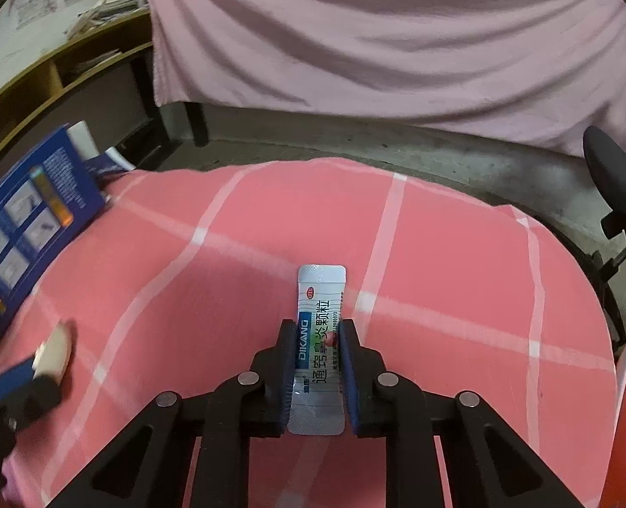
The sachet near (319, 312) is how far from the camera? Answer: 11.6 cm
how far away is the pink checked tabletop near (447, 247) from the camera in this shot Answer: 14.0 cm
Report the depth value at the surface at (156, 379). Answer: 9.5 cm
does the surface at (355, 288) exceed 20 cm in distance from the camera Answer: No
